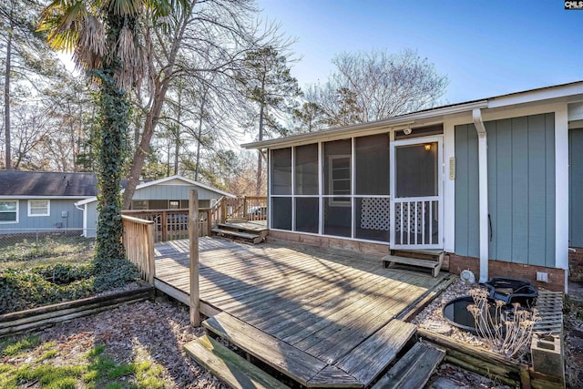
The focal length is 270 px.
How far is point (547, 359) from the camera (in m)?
2.004
